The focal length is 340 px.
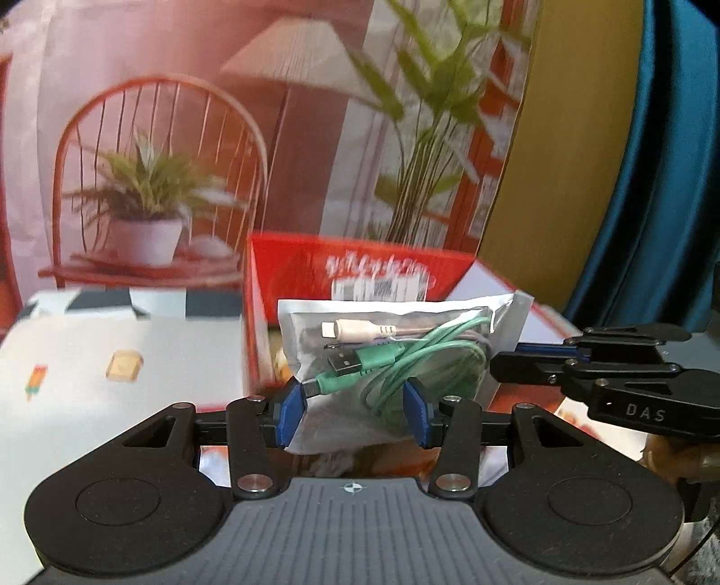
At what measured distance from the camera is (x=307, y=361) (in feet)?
0.462

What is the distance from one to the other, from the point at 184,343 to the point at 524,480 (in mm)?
369

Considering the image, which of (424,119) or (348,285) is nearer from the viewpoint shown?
(348,285)

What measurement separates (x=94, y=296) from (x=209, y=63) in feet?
1.257

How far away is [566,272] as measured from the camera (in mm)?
731

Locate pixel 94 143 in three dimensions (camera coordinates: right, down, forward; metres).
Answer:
(-0.414, -0.253, 0.367)

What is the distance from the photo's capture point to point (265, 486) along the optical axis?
0.057 metres

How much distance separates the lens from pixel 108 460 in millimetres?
54

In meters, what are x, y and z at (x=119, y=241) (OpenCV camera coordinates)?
(-0.409, -0.107, 0.474)

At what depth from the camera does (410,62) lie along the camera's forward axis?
0.469m

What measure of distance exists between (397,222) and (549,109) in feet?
1.460

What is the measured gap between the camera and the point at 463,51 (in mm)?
474

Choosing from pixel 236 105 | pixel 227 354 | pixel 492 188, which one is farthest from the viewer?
pixel 492 188

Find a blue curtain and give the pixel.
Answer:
[666,180]

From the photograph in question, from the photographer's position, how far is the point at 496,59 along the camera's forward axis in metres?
0.495

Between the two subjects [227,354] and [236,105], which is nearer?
[227,354]

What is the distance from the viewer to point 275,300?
372 millimetres

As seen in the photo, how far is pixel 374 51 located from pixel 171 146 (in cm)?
36.3
